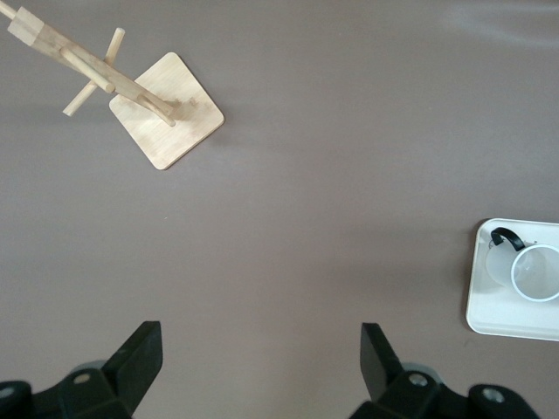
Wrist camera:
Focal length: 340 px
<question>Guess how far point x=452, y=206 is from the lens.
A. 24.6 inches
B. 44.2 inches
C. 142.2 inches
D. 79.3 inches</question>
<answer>A.</answer>
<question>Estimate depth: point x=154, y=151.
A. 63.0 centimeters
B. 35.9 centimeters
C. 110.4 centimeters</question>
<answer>A.</answer>
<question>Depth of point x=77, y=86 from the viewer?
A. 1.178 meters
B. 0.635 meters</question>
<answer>B.</answer>
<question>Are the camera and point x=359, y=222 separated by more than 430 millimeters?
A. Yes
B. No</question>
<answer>A.</answer>
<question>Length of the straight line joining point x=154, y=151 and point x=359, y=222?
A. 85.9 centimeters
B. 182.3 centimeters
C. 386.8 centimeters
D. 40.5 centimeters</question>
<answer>D.</answer>
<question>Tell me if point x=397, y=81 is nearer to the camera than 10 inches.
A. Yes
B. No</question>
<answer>B.</answer>
